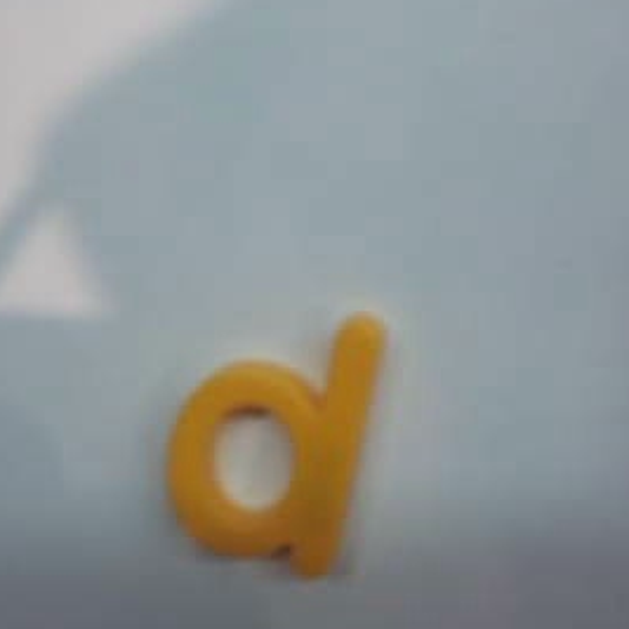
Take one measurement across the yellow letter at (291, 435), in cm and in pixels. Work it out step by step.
Real size ≈ 2.2 cm
Opposite edges: (181, 412), (359, 450)
Size in pixels = √((359 − 181)² + (450 − 412)²) = 182 px
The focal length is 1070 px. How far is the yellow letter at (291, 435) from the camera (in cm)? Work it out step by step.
Depth = focal length × real size / size in pixels = 1070 × 2.2 / 182 = 12.9 cm
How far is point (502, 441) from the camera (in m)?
0.13
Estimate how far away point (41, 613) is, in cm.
14.2
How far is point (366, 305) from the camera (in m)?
0.13
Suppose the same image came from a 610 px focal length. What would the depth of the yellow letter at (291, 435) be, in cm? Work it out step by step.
Depth = focal length × real size / size in pixels = 610 × 2.2 / 182 = 7.4 cm
